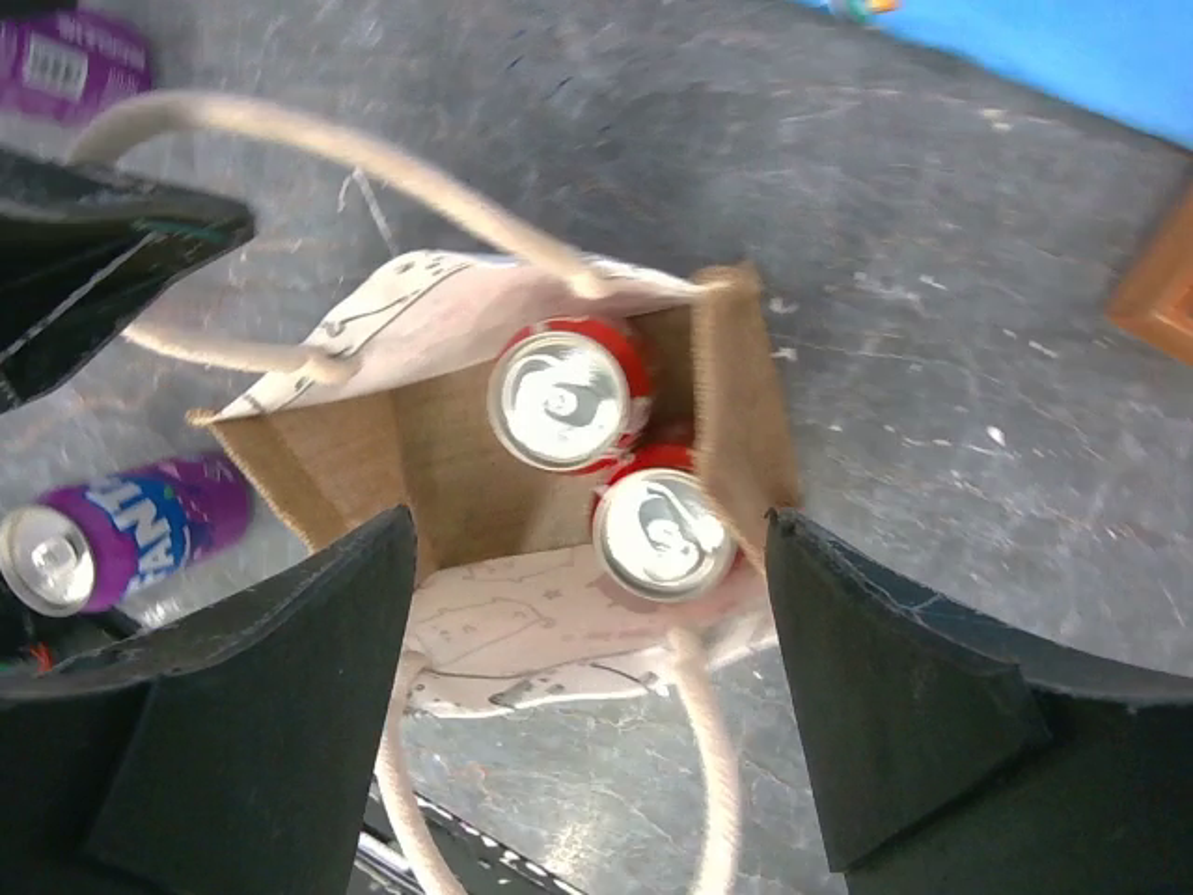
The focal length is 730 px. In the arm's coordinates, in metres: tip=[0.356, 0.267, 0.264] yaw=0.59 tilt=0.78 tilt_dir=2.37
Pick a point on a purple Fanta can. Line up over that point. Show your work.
Purple Fanta can: at (68, 64)
Going straight down, the gripper lands at: (662, 446)
Offset right in the image ≈ -0.297 m
Offset up in the image ≈ 0.178 m
Image right, in the arm's axes = (cos(yaw), sin(yaw)) = (cos(0.59), sin(0.59)) = (0.831, 0.556)
Image up, in the arm's axes = (-sin(yaw), cos(yaw)) = (-0.556, 0.831)
Move = offset right × image right + offset up × image up = -0.297 × (0.831, 0.556) + 0.178 × (-0.556, 0.831) = (-0.346, -0.017) m
New position = tip + move = (0.356, 0.267) + (-0.346, -0.017) = (0.010, 0.250) m
Distance to move = √((-0.346)² + (-0.017)²) = 0.346 m
Lined up to begin with (within 0.02 m)? 0.346 ≥ 0.02, so no
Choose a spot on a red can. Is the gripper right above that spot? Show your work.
Red can: at (660, 541)
Going straight down, the gripper lands at: (662, 446)
Offset right in the image ≈ 0.001 m
Offset up in the image ≈ -0.037 m
Image right, in the arm's axes = (cos(yaw), sin(yaw)) = (cos(0.59), sin(0.59)) = (0.831, 0.556)
Image up, in the arm's axes = (-sin(yaw), cos(yaw)) = (-0.556, 0.831)
Move = offset right × image right + offset up × image up = 0.001 × (0.831, 0.556) + (-0.037) × (-0.556, 0.831) = (0.021, -0.030) m
New position = tip + move = (0.356, 0.267) + (0.021, -0.030) = (0.377, 0.237) m
Distance to move = √(0.021² + (-0.030)²) = 0.037 m
Lined up (within 0.02 m)? 0.037 ≥ 0.02, so no
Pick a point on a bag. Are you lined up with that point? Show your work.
Bag: at (362, 420)
Going straight down, the gripper lands at: (662, 446)
Offset right in the image ≈ -0.149 m
Offset up in the image ≈ 0.004 m
Image right, in the arm's axes = (cos(yaw), sin(yaw)) = (cos(0.59), sin(0.59)) = (0.831, 0.556)
Image up, in the arm's axes = (-sin(yaw), cos(yaw)) = (-0.556, 0.831)
Move = offset right × image right + offset up × image up = -0.149 × (0.831, 0.556) + 0.004 × (-0.556, 0.831) = (-0.126, -0.080) m
New position = tip + move = (0.356, 0.267) + (-0.126, -0.080) = (0.230, 0.187) m
Distance to move = √((-0.126)² + (-0.080)²) = 0.149 m
Lined up (within 0.02 m)? 0.149 ≥ 0.02, so no
